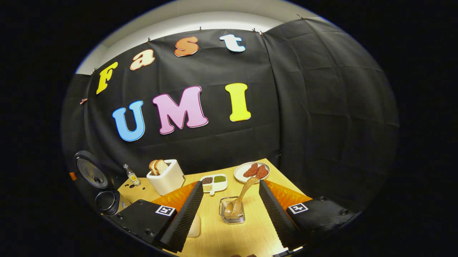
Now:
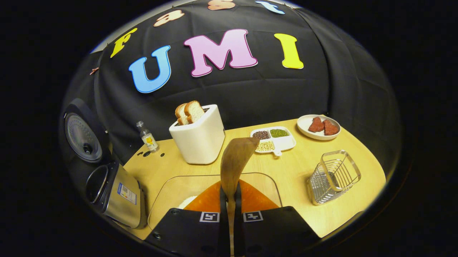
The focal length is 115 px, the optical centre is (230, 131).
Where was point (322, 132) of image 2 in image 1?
[253, 176]
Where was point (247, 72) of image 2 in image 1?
[200, 130]
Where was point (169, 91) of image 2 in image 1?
[144, 142]
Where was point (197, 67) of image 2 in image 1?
[163, 126]
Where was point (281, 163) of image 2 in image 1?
[214, 199]
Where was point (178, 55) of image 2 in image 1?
[149, 111]
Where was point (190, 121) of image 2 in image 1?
[158, 173]
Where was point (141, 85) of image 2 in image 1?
[123, 133]
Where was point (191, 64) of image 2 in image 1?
[159, 123]
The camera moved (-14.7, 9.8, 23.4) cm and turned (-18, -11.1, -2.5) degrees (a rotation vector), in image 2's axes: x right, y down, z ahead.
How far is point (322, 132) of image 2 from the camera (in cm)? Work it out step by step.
In image 1: (253, 176)
Lens distortion: too large to triangulate
Depth ≈ 37.1 cm
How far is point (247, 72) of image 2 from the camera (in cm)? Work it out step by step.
In image 1: (200, 130)
Lens distortion: too large to triangulate
Depth ≈ 54.2 cm
